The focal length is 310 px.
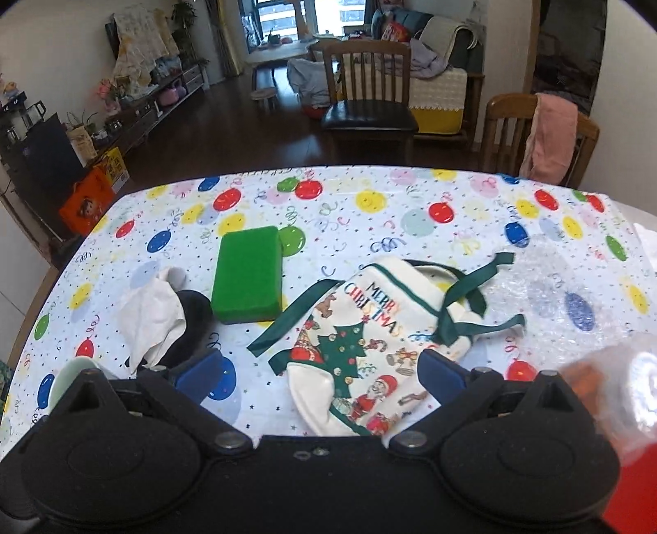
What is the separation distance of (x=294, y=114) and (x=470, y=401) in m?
2.677

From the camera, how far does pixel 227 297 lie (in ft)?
0.943

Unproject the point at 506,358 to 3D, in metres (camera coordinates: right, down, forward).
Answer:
(0.172, 0.074, 0.242)

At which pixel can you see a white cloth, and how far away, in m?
(149, 312), 0.250 m

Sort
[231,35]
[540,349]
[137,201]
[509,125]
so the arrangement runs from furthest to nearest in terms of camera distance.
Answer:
[231,35] > [509,125] > [137,201] > [540,349]

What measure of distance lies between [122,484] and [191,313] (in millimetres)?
224

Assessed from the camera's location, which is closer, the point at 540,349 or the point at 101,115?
the point at 540,349

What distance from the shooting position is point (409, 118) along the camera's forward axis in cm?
122.0

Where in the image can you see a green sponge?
(248,275)

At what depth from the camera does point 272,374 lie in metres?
0.263

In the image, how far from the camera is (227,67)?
344.7 centimetres

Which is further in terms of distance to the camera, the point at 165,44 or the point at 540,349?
the point at 165,44

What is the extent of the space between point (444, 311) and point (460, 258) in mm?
100

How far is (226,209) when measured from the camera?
1.373 feet

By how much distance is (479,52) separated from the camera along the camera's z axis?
3.970ft

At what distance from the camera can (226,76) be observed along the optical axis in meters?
3.533

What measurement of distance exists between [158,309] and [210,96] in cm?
389.3

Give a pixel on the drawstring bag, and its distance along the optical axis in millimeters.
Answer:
(370, 341), 265 millimeters

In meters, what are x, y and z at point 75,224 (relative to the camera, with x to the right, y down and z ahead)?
(-1.688, -0.371, 1.552)

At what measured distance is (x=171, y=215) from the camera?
43.1cm

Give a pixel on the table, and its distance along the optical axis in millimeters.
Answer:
[370, 193], 401 millimeters
